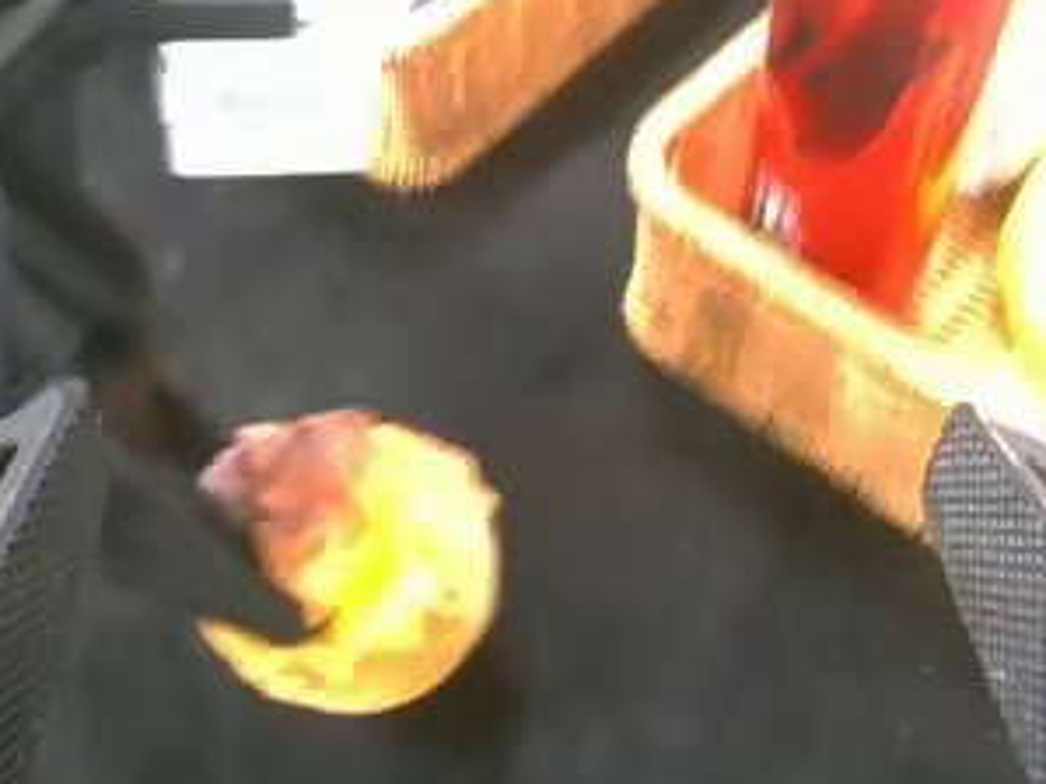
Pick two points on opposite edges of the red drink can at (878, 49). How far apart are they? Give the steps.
True span ≈ 5.3 cm
Endpoints: (774, 13), (982, 85)
Apparent span = √((982 − 774)² + (85 − 13)²) = 220 px
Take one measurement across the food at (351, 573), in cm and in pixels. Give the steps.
True span ≈ 7.3 cm
Endpoints: (351, 411), (351, 712)
Apparent span = 712 − 411 = 301 px
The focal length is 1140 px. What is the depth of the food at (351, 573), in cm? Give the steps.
Distance = focal length × true span / apparent span = 1140 × 7.3 / 301 = 27.6 cm
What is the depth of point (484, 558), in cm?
28.0
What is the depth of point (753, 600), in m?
0.329
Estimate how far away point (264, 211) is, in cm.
43.0
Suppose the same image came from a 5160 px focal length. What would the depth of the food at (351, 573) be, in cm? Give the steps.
Distance = focal length × true span / apparent span = 5160 × 7.3 / 301 = 125.1 cm
